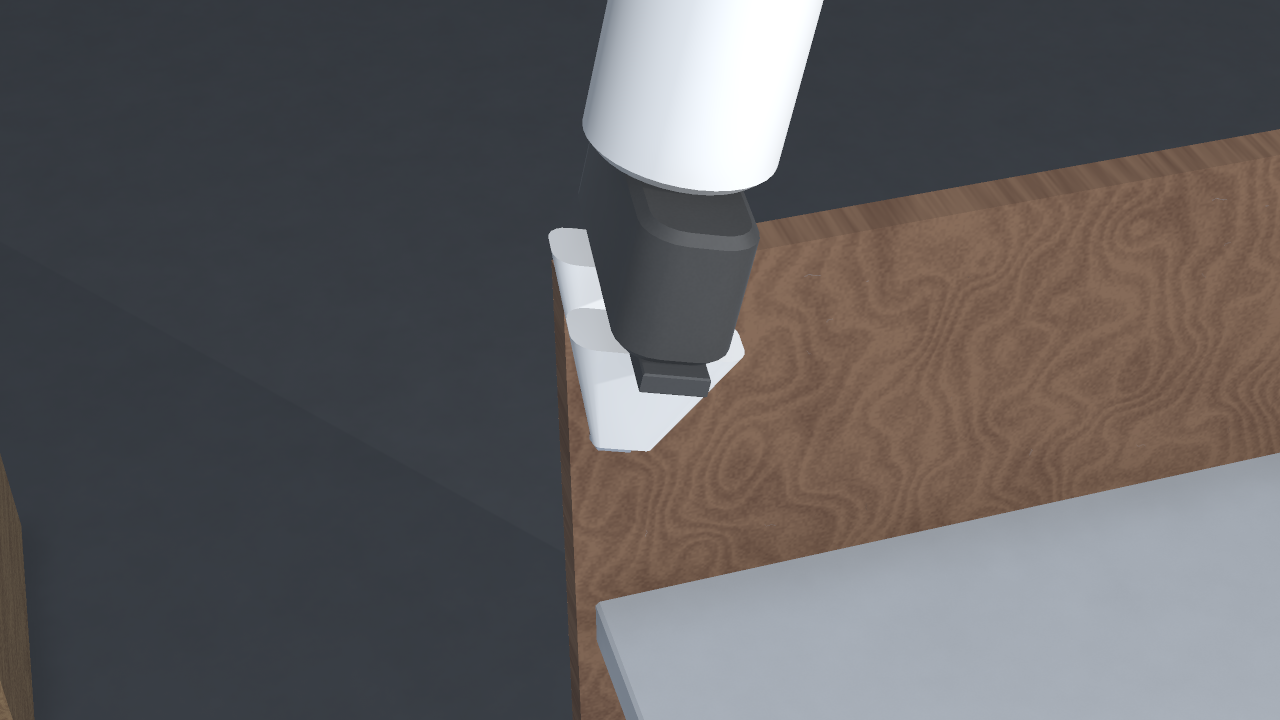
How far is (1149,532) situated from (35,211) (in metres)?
1.931

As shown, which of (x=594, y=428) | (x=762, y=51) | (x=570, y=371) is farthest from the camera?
(x=570, y=371)

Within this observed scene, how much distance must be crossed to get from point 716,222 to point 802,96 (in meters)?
2.343

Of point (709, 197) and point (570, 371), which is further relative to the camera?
point (570, 371)

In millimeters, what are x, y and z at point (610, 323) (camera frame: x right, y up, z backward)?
(-8, 10, -513)

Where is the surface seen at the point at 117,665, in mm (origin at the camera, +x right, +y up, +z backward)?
(-530, -310, -1974)

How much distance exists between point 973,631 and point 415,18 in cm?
218.8

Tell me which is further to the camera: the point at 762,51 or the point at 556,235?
the point at 556,235

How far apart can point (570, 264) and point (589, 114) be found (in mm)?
57

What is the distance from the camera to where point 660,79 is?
1.594 feet

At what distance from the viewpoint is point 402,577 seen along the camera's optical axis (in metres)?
2.067

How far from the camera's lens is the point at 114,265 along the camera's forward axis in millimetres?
2500

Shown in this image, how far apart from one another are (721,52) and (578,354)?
0.094 m

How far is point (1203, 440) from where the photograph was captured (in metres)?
1.036

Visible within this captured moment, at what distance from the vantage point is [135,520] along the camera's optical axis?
213.7cm

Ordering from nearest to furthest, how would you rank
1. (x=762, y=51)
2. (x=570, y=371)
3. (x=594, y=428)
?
(x=762, y=51) < (x=594, y=428) < (x=570, y=371)

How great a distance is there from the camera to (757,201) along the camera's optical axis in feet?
8.527

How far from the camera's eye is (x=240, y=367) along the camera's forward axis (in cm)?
233.9

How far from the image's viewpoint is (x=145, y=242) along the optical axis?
99.94 inches

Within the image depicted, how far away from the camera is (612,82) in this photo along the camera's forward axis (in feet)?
1.629

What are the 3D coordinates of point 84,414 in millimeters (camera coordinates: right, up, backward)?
(-649, -64, -2275)

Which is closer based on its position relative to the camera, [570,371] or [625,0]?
[625,0]

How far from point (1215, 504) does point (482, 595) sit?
3.715ft
